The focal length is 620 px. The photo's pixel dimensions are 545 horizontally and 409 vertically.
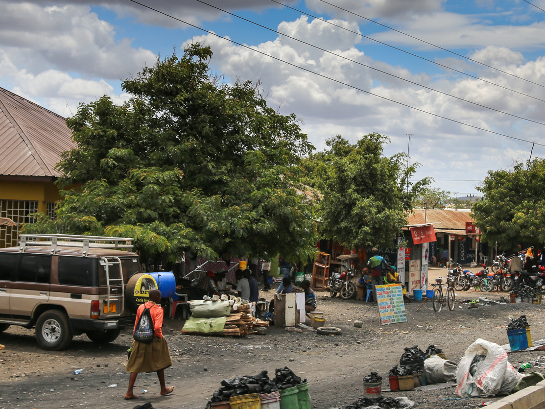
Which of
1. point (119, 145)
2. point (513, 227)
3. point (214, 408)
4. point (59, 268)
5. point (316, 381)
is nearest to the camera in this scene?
point (214, 408)

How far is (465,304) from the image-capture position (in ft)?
78.5

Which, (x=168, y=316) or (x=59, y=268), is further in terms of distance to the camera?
(x=168, y=316)

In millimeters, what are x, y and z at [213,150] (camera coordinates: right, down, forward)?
(-1763, -1618, 18923)

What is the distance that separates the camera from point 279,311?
1757 centimetres

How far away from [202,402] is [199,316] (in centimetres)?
624

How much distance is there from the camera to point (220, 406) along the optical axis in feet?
24.2

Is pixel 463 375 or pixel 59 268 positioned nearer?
pixel 463 375

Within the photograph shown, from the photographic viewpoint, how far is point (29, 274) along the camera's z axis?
13665 mm

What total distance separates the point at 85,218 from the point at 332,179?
11.2m

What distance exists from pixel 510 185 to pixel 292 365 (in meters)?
21.2

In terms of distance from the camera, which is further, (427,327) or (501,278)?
(501,278)

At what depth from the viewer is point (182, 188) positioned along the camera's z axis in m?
18.4

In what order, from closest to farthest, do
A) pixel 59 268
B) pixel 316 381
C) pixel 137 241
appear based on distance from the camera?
pixel 316 381, pixel 59 268, pixel 137 241

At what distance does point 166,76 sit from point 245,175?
3.69 m

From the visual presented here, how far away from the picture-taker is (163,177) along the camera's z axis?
17.3m

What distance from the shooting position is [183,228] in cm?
1665

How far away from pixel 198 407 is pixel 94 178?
1112cm

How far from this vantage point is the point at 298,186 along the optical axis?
20.2m

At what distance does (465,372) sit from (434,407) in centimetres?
87

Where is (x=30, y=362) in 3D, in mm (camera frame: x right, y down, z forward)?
(-4675, 3076, 12395)

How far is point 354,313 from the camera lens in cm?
2138

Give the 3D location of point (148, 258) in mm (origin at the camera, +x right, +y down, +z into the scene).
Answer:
(-3646, 1606, 18698)
